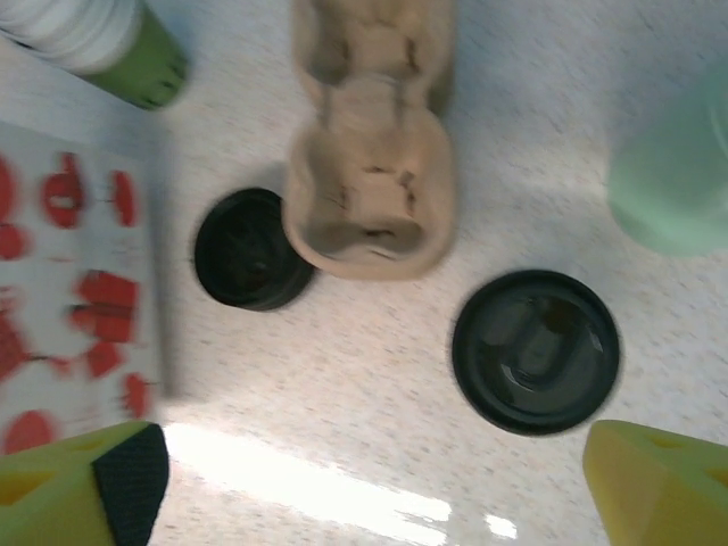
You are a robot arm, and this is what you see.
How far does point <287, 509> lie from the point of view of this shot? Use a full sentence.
Seen from the camera, point <287, 509> lies at a depth of 35.9 centimetres.
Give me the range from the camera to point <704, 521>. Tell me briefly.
Point <704, 521> sits 6.1 centimetres from the camera.
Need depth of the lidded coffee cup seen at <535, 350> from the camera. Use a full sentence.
The distance from the camera to the lidded coffee cup seen at <535, 350> is 22.6 centimetres.
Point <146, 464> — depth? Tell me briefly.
The distance between the lens and point <146, 464> is 8.7 centimetres.
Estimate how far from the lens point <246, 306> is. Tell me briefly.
Point <246, 306> lies at roughly 32.6 centimetres from the camera.
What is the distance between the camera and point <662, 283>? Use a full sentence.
The estimated depth of point <662, 283> from the camera is 33.0 centimetres.
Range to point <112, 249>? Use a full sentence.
From the viewpoint of this photo, point <112, 249> is 32.4 centimetres away.
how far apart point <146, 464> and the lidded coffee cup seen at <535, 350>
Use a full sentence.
Measured point to point, point <146, 464> and the lidded coffee cup seen at <535, 350> are 19.0 centimetres apart.
